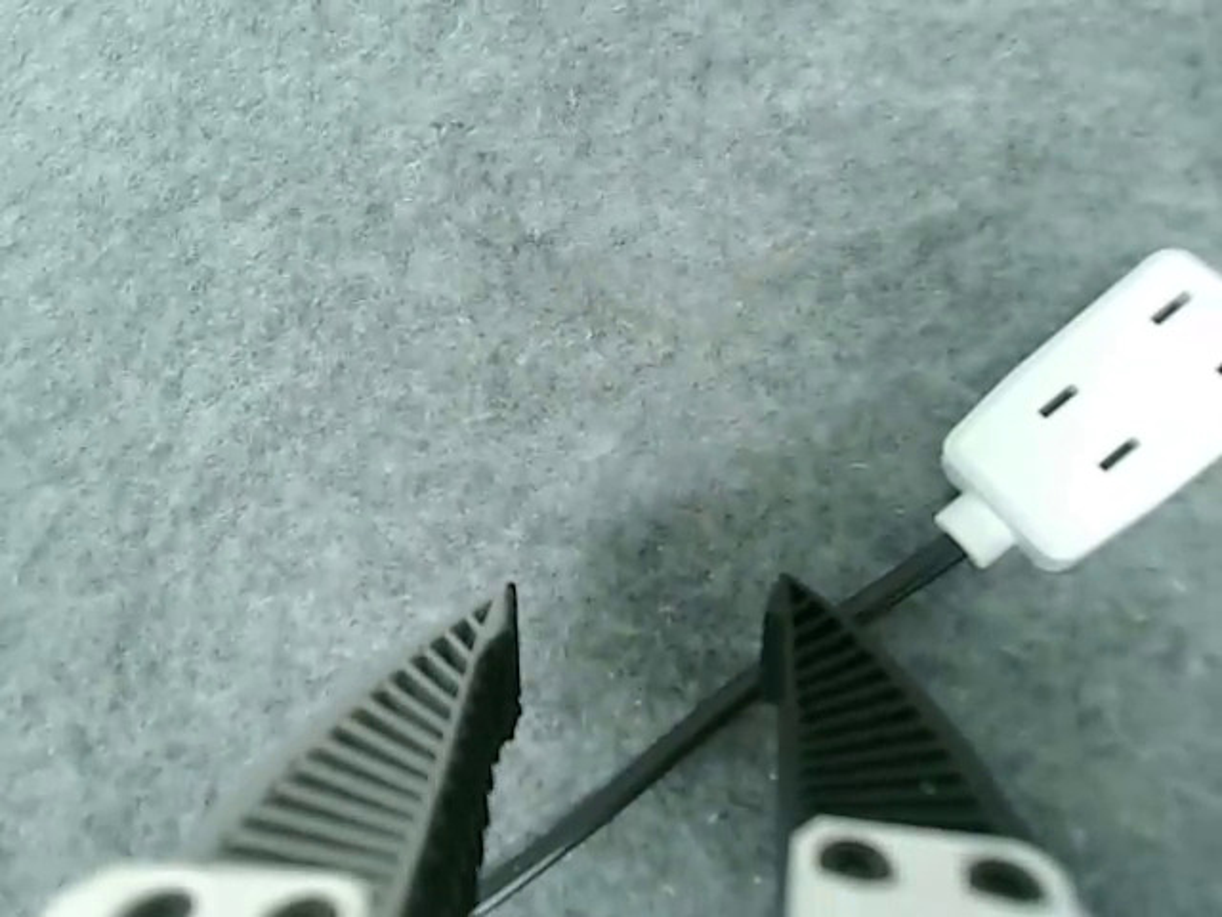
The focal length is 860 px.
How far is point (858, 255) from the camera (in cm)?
17.9
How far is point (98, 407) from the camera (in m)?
0.232
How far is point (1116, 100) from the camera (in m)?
0.173
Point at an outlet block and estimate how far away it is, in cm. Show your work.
Location: (1096, 411)
Opposite edges: (1036, 349), (1164, 501)
Apparent size = √((1164 - 1036)² + (501 - 349)²) = 199 px
Actual size ≈ 3.0 cm
Depth = focal length × actual size / apparent size = 860 × 3.0 / 199 = 13.0 cm
